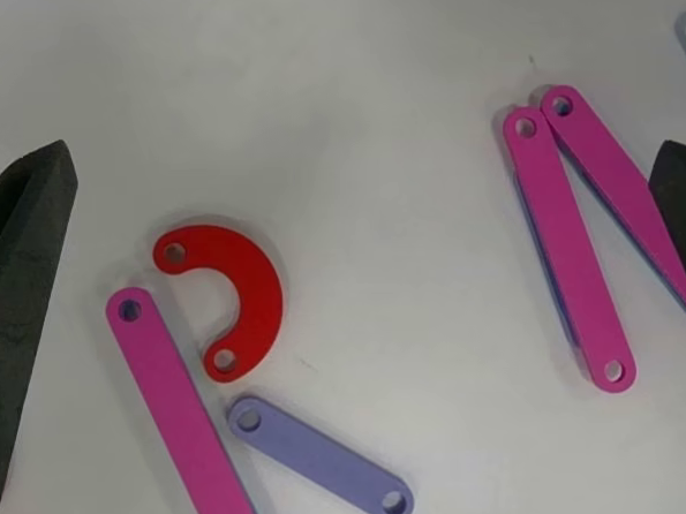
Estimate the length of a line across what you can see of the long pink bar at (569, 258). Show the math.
Real size ≈ 13.0 cm
Opposite edges: (515, 109), (618, 391)
Size in the image = √((618 − 515)² + (391 − 109)²) = 300 px
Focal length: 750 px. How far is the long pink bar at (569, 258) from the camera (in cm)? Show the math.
Distance from the camera = focal length × real size / size in the image = 750 × 13.0 / 300 = 32.5 cm
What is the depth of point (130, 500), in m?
0.311
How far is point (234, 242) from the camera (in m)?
0.320
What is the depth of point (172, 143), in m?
0.328
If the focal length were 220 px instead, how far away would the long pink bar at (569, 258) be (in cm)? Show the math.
Distance from the camera = focal length × real size / size in the image = 220 × 13.0 / 300 = 9.5 cm
